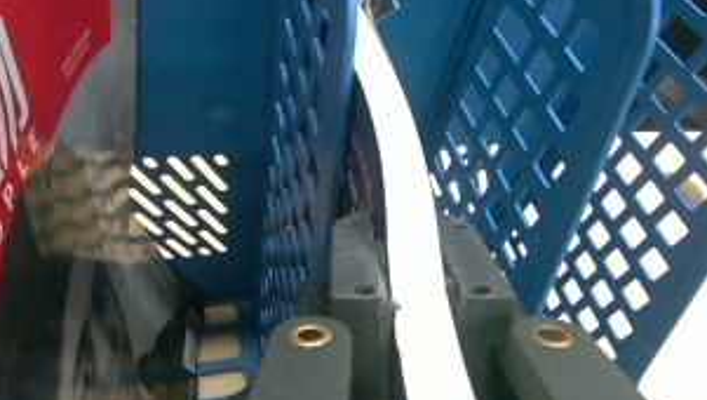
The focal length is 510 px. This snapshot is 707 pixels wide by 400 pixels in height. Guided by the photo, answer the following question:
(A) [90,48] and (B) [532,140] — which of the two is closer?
(A) [90,48]

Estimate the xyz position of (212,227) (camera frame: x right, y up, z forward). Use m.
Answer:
(-0.078, -0.015, 0.282)

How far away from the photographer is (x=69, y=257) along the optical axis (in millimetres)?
154

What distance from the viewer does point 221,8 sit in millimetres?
186

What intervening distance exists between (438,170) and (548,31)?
91 mm

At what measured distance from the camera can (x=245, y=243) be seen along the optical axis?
29.9 centimetres

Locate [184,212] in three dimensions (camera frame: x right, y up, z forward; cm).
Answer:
(-8.9, -0.7, 26.7)

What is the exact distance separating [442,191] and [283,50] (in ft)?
0.347

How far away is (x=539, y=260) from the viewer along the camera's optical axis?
0.590ft

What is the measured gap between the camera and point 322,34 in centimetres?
12.8

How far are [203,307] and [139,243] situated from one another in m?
0.089

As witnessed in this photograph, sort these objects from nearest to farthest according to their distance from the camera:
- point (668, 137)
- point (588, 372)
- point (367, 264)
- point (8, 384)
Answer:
point (588, 372)
point (367, 264)
point (8, 384)
point (668, 137)

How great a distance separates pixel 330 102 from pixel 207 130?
0.134m

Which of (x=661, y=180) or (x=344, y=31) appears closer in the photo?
(x=344, y=31)

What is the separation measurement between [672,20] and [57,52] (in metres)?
0.235

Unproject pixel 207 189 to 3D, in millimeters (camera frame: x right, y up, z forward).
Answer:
(-74, 5, 258)

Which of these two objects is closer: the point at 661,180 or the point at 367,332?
the point at 367,332

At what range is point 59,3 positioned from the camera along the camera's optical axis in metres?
0.132

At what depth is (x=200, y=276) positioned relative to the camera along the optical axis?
1.027ft

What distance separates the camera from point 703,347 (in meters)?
0.406

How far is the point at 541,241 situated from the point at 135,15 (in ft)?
0.525

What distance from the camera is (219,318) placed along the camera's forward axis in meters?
0.333

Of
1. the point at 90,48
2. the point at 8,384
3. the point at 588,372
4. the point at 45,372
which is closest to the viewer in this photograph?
the point at 588,372
